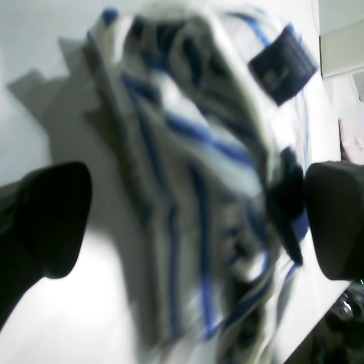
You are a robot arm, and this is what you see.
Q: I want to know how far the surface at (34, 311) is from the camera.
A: approx. 10.8 centimetres
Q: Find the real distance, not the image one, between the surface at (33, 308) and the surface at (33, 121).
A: approx. 7.3 centimetres
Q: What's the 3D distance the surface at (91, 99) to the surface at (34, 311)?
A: approx. 9.3 centimetres
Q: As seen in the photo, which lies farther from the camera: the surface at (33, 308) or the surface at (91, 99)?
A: the surface at (91, 99)
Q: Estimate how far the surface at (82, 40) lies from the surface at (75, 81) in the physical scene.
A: approx. 2.1 centimetres
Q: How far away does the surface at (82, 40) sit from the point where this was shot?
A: approx. 13.4 centimetres
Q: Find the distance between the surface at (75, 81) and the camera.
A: approx. 13.0 centimetres
